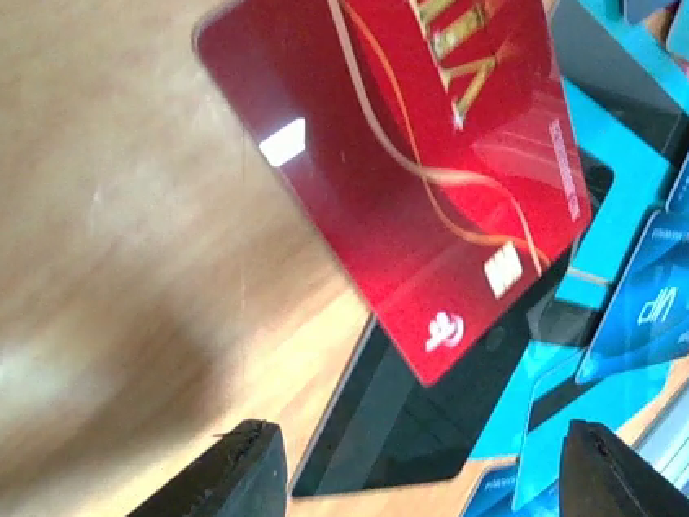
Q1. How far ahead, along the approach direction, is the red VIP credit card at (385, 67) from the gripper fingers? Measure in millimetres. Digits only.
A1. 23

